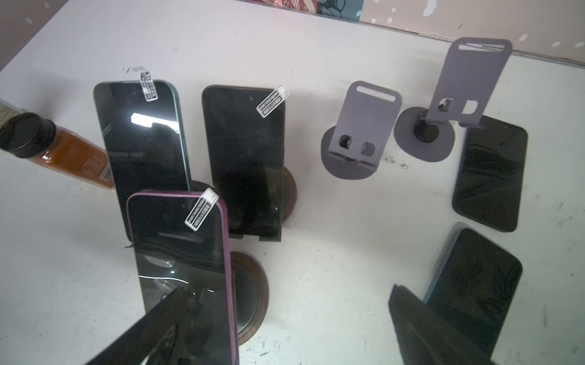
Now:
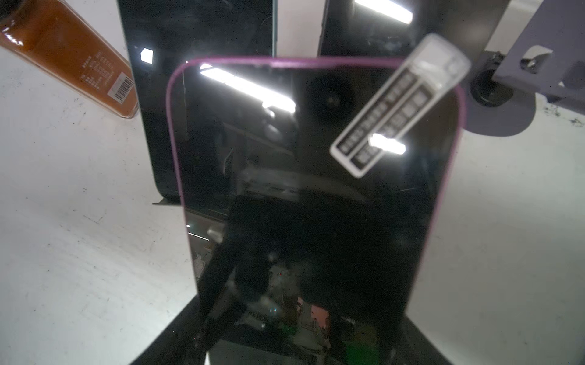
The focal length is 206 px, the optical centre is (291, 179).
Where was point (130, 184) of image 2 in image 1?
[113, 235]
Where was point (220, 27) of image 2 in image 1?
[157, 155]
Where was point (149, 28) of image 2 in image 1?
[121, 157]
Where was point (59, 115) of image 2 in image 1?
[63, 191]
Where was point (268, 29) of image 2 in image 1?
[180, 154]
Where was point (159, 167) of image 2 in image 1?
[129, 225]
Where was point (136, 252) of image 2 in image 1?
[116, 284]
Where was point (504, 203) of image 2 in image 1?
[360, 223]
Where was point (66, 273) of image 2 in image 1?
[65, 305]
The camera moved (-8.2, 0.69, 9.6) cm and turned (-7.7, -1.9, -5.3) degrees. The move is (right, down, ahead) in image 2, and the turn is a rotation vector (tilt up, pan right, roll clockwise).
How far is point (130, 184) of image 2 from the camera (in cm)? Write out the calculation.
Same point in image 1: (113, 235)
Lens distortion: small
Without the rotation = (113, 235) rotated by (7.7, 1.9, 5.3) degrees = (125, 190)
Parallax in y = 190 - 184 = 6 px, too small to triangulate
Depth by eye ~ 18.7 cm
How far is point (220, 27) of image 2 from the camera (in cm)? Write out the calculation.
Same point in image 1: (157, 155)
Lens distortion: small, but non-square pixels can throw off triangulation
Depth by eye ~ 9.3 cm
